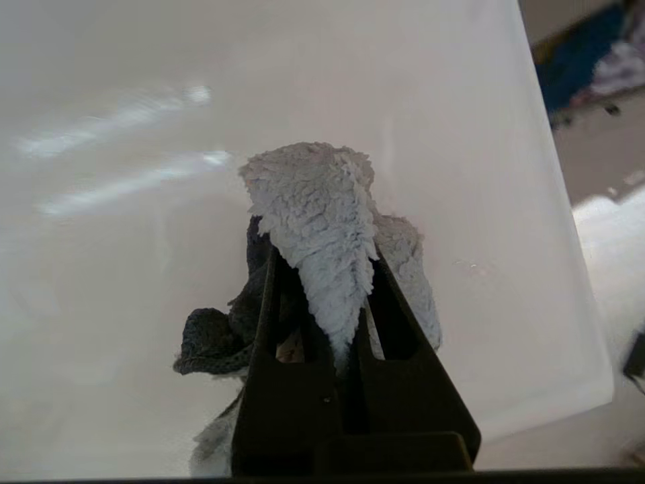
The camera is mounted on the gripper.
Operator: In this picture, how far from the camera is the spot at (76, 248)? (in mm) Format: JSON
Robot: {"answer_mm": 233}
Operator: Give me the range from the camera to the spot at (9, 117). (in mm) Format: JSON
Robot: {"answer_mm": 223}
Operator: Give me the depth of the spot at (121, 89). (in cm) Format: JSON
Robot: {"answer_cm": 22.6}
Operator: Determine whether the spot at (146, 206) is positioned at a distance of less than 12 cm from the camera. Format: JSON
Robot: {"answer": false}
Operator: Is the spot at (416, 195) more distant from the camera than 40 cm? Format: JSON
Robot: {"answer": false}
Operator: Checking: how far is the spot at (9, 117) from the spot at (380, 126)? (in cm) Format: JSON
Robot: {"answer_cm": 20.2}
